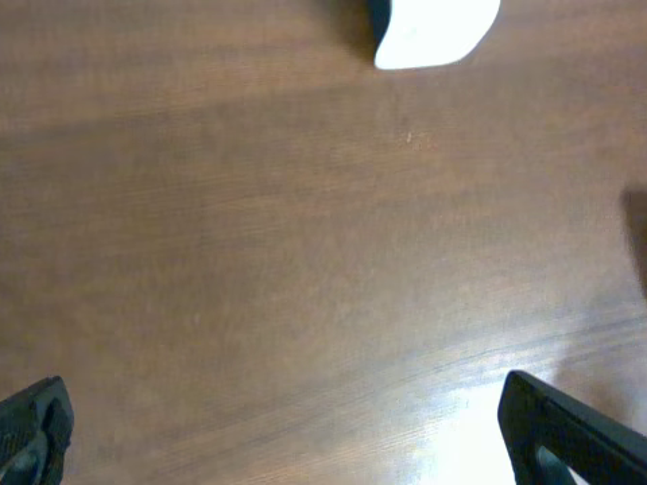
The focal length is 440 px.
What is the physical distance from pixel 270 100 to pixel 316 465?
28.8 cm

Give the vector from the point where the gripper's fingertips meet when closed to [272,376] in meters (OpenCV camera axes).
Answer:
(-0.030, 0.068, 0.235)

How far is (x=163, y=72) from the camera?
0.33 metres

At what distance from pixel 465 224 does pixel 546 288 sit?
0.09m

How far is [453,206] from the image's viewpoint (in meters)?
0.39

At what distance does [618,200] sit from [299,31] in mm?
333

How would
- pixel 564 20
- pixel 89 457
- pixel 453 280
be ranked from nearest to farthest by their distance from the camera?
pixel 89 457, pixel 453 280, pixel 564 20

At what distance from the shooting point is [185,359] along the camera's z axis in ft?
1.03

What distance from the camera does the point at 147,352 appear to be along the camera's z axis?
12.12 inches

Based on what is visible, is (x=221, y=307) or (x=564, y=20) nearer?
(x=221, y=307)

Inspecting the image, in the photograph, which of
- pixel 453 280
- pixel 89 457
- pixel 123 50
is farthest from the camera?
pixel 453 280

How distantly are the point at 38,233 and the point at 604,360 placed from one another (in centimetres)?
48.0

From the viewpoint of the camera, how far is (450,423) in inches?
14.28

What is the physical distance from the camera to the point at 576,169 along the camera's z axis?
423 mm

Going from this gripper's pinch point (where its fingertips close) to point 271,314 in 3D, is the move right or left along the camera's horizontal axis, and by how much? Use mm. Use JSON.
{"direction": "left", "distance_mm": 32}

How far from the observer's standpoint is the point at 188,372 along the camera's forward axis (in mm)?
314

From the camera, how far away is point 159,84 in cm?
33.0

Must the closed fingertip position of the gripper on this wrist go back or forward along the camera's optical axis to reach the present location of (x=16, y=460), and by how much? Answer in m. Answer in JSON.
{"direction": "back", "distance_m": 0.017}

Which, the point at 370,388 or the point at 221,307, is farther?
the point at 370,388

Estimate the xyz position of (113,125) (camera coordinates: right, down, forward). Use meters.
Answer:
(-0.159, -0.088, 0.318)

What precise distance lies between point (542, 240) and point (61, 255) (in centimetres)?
39.7

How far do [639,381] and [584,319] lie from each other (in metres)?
0.08

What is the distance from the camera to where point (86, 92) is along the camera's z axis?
0.32m

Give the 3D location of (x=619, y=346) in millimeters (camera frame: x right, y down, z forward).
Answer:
(266, 94, 413)

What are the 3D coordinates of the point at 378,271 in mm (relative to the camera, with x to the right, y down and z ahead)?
(43, 24, 361)

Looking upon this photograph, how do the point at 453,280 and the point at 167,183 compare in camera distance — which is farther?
the point at 453,280

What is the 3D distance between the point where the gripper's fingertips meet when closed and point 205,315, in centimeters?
24.1
